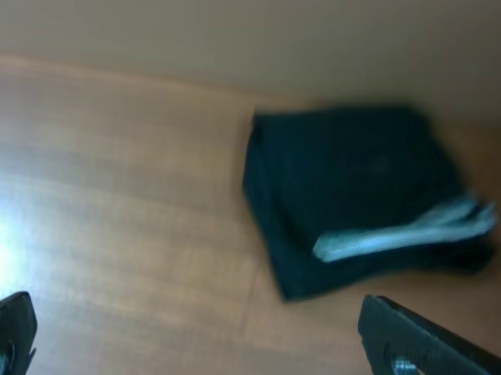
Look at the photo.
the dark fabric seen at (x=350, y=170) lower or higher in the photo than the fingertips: higher
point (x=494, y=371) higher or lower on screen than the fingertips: lower
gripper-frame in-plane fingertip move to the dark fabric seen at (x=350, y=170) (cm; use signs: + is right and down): [+18.9, +9.4]
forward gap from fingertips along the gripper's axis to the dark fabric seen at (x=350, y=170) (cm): 34.3
